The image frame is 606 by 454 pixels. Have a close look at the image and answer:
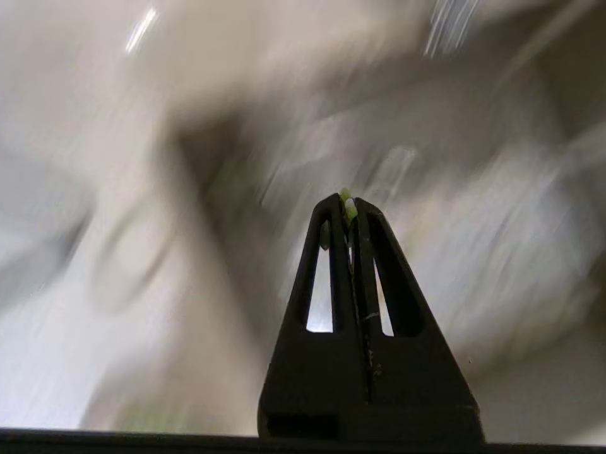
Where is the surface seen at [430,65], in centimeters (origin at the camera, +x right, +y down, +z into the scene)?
(12.8, -16.2, 40.9)

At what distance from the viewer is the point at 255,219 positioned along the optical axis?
0.368m

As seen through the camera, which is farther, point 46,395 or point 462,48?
point 462,48

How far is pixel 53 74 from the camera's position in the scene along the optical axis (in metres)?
0.341

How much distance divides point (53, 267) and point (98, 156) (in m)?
0.098

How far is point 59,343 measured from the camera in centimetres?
32.7

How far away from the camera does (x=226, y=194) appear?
1.202ft

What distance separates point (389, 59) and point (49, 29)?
0.955 feet

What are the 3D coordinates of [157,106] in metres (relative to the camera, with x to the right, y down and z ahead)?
(-0.128, -0.107, 0.363)

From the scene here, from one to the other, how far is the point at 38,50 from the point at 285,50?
20.2cm

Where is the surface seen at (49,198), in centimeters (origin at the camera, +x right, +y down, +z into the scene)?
(-20.9, -2.4, 34.0)

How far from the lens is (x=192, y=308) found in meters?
0.342

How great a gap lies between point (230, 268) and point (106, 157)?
142mm

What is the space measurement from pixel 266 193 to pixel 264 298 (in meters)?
0.094

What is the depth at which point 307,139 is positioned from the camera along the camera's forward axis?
0.389 meters

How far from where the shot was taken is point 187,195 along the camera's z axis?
1.175ft

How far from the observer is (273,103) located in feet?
1.250

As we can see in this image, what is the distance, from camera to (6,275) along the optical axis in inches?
12.92

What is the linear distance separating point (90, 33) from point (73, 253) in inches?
6.98
